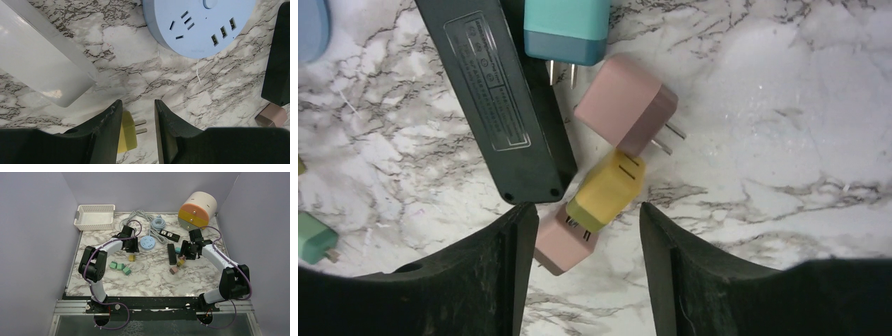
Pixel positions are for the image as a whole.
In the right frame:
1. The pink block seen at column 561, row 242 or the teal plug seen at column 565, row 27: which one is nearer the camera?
The teal plug.
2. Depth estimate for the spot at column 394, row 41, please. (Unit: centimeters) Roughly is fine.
21 centimetres.
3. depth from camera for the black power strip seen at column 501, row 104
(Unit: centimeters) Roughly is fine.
18 centimetres.
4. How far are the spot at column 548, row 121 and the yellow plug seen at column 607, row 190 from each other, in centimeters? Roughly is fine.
6 centimetres.
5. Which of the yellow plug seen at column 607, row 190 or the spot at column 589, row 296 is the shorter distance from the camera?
The yellow plug seen at column 607, row 190.
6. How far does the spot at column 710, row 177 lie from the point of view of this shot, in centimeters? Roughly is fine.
20 centimetres.
